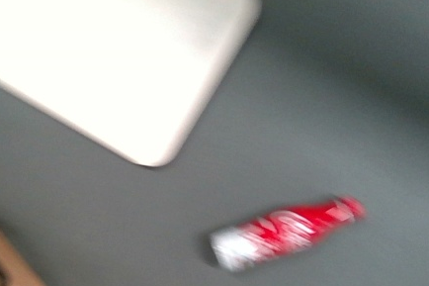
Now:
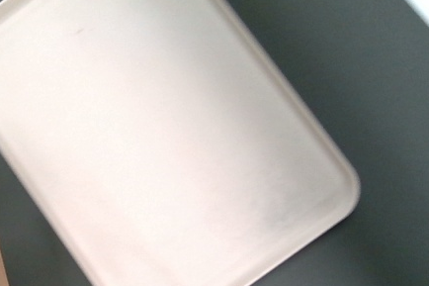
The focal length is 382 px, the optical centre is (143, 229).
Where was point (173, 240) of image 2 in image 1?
[150, 91]
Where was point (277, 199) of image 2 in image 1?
[209, 30]
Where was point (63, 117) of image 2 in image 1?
[41, 39]
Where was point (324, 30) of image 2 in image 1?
out of view
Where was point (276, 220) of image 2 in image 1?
[214, 45]
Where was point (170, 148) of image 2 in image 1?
[122, 28]
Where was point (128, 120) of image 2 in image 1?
[85, 21]
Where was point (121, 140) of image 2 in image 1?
[86, 37]
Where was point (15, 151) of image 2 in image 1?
[19, 79]
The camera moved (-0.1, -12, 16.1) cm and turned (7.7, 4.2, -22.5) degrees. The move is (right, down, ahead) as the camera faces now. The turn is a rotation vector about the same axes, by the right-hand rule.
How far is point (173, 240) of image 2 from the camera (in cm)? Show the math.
In image 1: (150, 91)
Lens distortion: small
With the camera's turn undone = (150, 91) rotated by (-7.7, -4.2, 22.5) degrees = (163, 153)
Parallax in y = 153 - 240 = -87 px
Pixels from centre = 153 - 229 = -76 px
Depth = (focal length · move down - pixels from centre · move ahead) / parallax = (382 · (-12) - (-76) · 16.1) / (-87) = (-4584 - (-1223.6)) / (-87) = -3360.4 / (-87) = 38.6 cm
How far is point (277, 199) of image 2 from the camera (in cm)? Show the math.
In image 1: (209, 30)
Lens distortion: small
With the camera's turn undone = (209, 30) rotated by (-7.7, -4.2, 22.5) degrees = (235, 124)
Parallax in y = 124 - 199 = -75 px
Pixels from centre = 124 - 229 = -105 px
Depth = (focal length · move down - pixels from centre · move ahead) / parallax = (382 · (-12) - (-105) · 16.1) / (-75) = (-4584 - (-1690.5)) / (-75) = -2893.5 / (-75) = 38.6 cm
